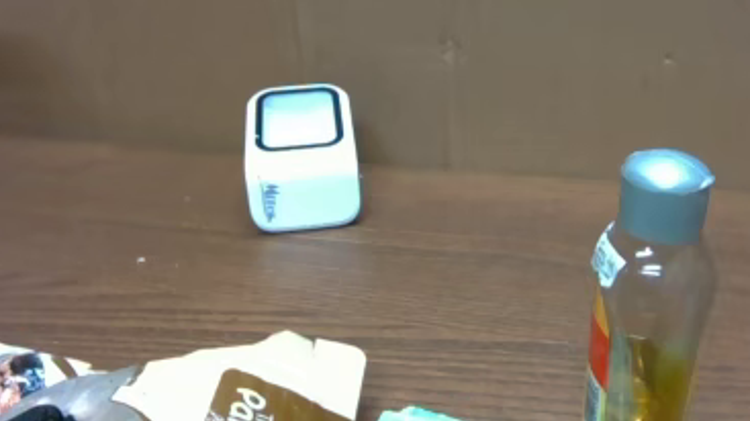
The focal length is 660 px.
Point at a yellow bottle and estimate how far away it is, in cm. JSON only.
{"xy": [652, 266], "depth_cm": 24.0}
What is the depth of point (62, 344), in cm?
41.7
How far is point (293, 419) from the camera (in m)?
0.294
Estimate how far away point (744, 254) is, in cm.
49.2
